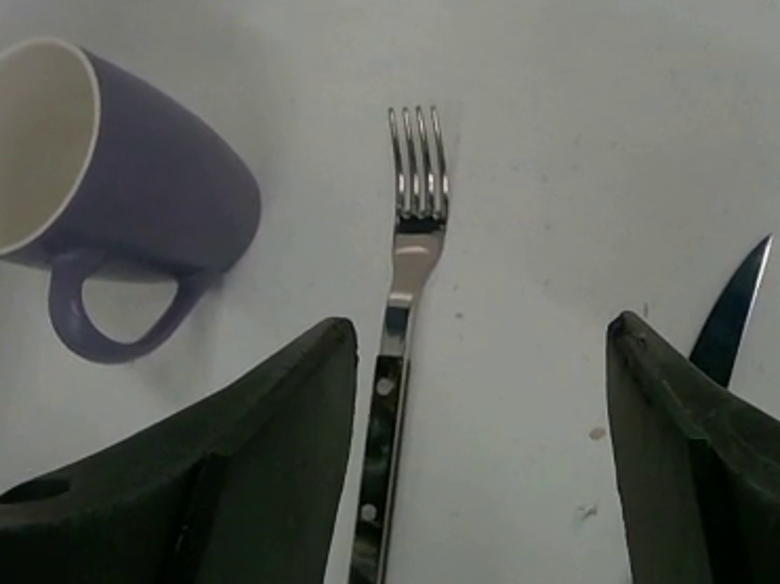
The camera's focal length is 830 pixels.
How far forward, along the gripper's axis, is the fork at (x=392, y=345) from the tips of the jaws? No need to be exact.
~9 centimeters
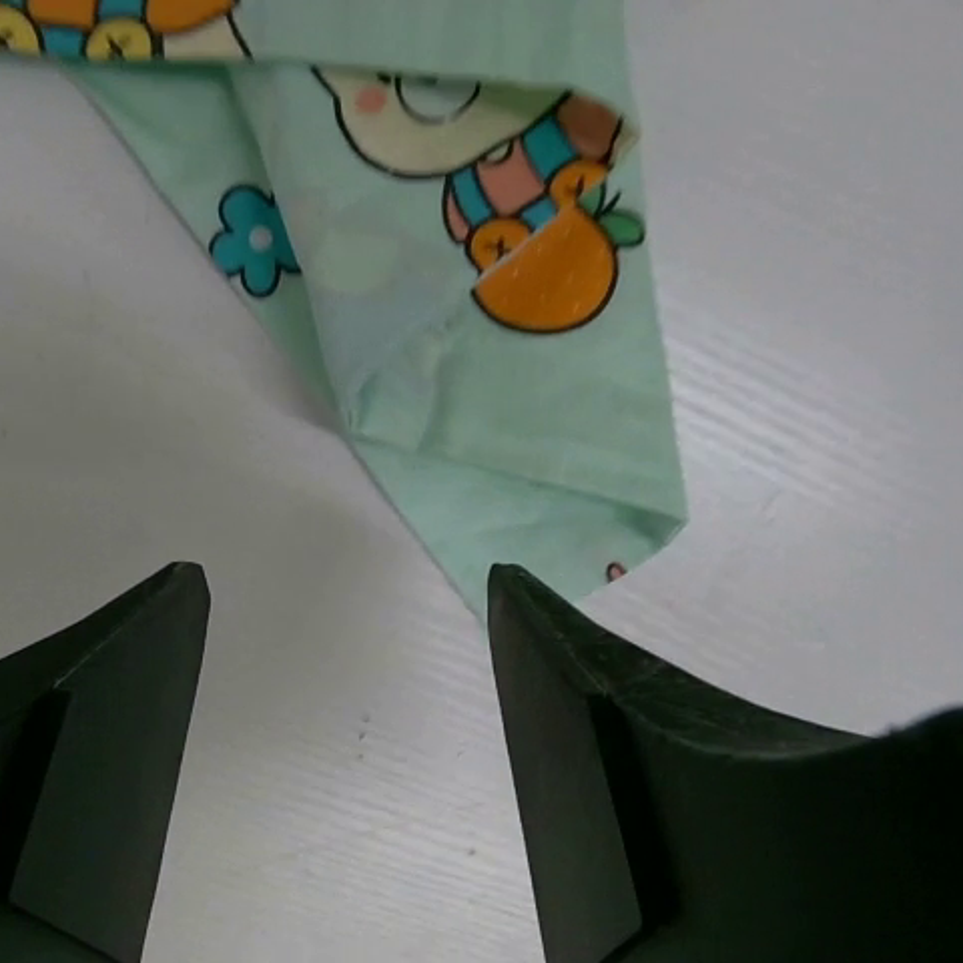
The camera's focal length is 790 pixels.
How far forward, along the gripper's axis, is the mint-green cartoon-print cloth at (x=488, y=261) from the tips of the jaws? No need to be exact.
~7 centimeters
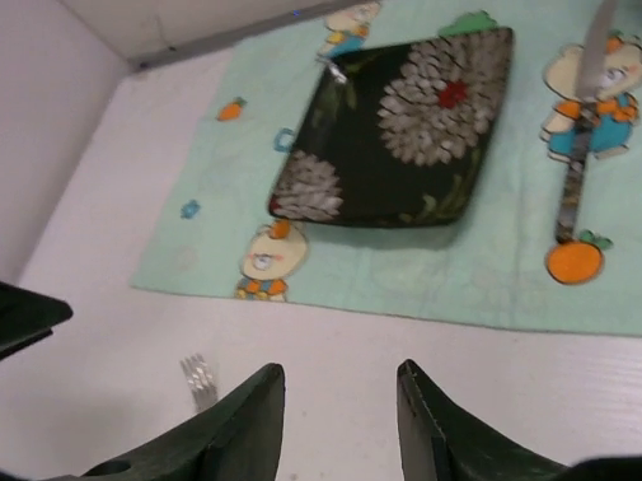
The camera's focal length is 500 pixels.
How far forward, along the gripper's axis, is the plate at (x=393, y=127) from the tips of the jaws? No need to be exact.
~33 centimeters
